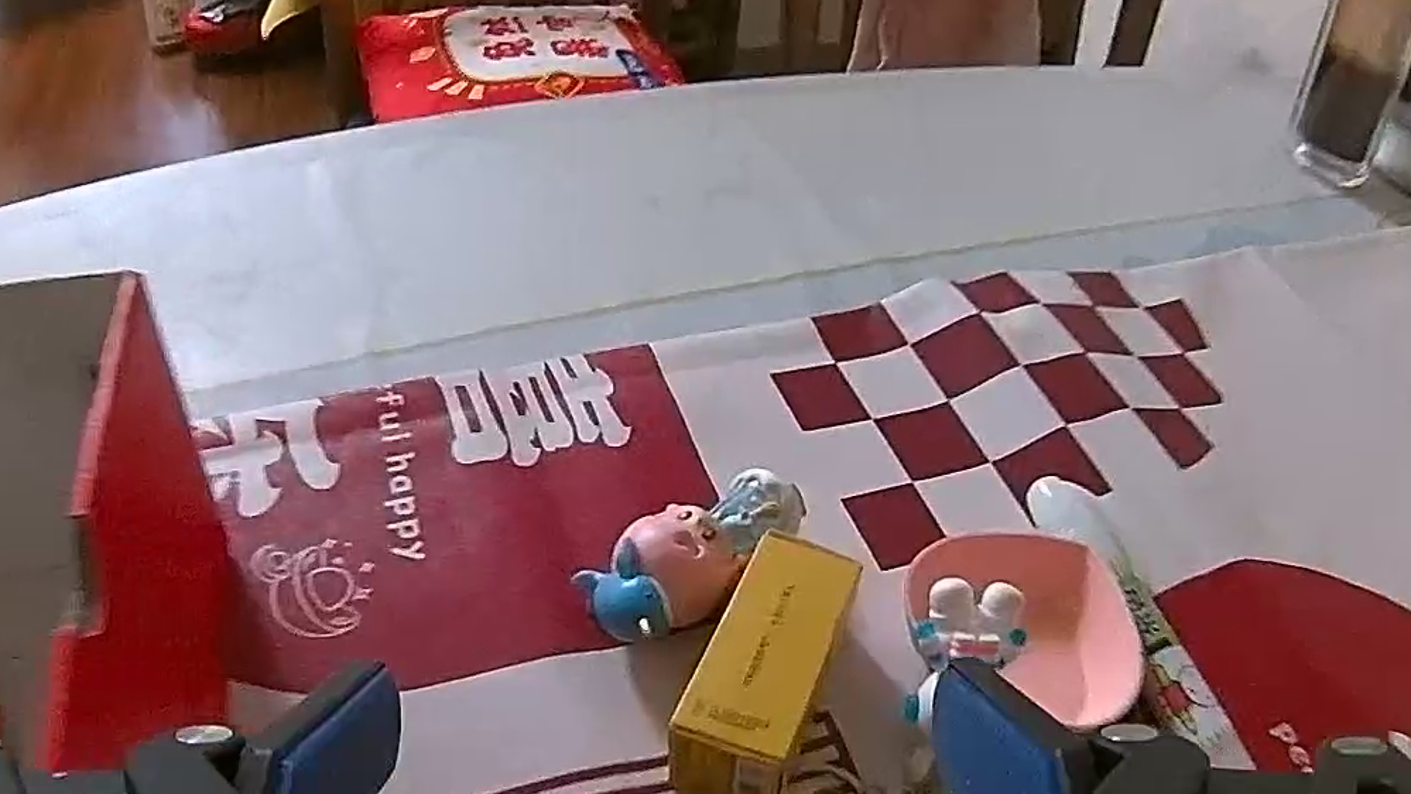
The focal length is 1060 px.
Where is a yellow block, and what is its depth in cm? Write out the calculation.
Location: (746, 708)
Edge pixels: (705, 650), (812, 697)
Size in pixels = sqrt((812 - 705)**2 + (697 - 650)**2) = 117 px
Real size ~ 2.9 cm
Depth = focal length * real size / size in pixels = 1060 * 2.9 / 117 = 26.3 cm
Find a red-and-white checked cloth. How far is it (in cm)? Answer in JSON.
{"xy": [1358, 459], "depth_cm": 37.5}
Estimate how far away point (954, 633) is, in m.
0.263
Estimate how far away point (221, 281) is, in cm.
41.8
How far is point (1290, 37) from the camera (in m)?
0.900
